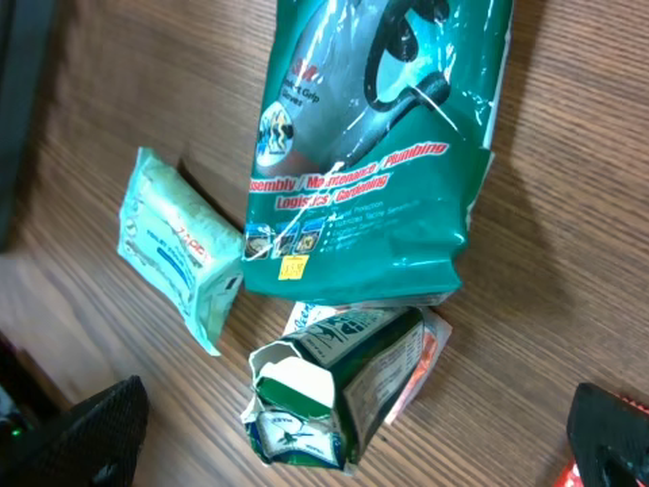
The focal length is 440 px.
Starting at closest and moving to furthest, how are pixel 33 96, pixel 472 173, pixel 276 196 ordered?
pixel 472 173 < pixel 276 196 < pixel 33 96

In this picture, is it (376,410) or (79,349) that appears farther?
(79,349)

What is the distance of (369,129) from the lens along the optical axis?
0.712ft

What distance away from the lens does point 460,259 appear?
0.694ft

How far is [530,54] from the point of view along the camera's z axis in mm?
188

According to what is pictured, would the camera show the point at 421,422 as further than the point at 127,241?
No

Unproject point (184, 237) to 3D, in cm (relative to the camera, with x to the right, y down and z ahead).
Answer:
(-8.1, -0.4, 26.2)

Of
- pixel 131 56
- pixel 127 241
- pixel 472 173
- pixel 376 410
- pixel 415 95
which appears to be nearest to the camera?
pixel 376 410

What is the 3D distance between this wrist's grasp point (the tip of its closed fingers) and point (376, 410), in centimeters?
5.1

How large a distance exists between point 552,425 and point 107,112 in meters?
0.366

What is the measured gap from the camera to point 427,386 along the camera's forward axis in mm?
225

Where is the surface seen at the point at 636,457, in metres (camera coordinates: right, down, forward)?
(0.052, 0.036, 0.069)

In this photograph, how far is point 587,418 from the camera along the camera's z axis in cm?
8.3

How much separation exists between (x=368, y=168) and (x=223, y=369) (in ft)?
0.592

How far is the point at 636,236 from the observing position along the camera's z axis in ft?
0.561

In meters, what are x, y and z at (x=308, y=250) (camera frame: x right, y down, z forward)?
(-0.007, 0.004, 0.211)

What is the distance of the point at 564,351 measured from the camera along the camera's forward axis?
0.620 feet

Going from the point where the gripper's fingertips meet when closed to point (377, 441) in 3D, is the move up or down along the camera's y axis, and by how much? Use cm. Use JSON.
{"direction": "down", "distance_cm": 7.6}

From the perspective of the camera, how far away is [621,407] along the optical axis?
0.244ft

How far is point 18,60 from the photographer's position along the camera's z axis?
370mm

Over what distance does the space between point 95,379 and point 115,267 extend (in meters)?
0.108

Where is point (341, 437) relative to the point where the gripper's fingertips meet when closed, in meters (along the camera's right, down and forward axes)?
(-0.003, 0.016, 0.020)

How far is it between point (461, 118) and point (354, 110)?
0.054 metres

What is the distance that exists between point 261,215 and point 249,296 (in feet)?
0.245

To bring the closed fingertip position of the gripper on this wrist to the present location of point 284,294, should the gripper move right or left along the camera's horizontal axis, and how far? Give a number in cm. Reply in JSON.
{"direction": "left", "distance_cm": 2.6}

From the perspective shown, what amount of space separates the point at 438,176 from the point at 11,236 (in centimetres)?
44.7

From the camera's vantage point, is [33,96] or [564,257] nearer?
[564,257]
